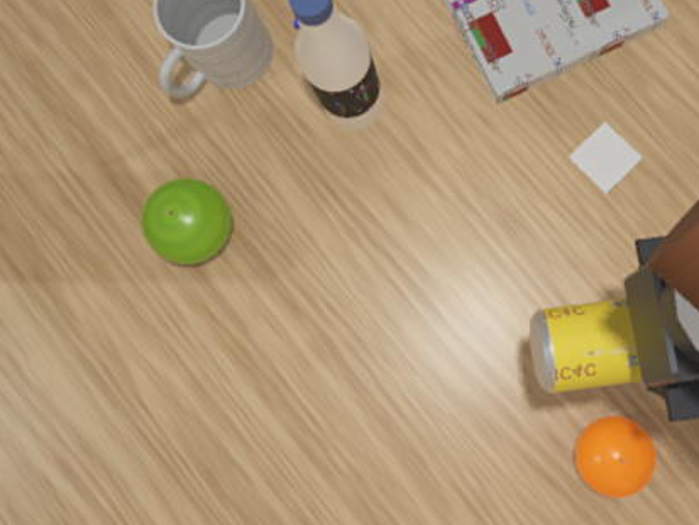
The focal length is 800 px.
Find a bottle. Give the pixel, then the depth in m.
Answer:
[335, 56], 0.634 m

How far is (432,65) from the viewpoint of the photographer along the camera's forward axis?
791 mm

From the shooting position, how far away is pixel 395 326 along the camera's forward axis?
2.509 ft

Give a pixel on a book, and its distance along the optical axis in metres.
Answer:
(554, 5), 0.754 metres

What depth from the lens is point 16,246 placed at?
83.0 centimetres

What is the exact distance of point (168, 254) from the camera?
0.748 metres

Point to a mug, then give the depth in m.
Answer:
(202, 19), 0.813 m

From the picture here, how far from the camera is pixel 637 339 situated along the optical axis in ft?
1.395

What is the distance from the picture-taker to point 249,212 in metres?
0.800
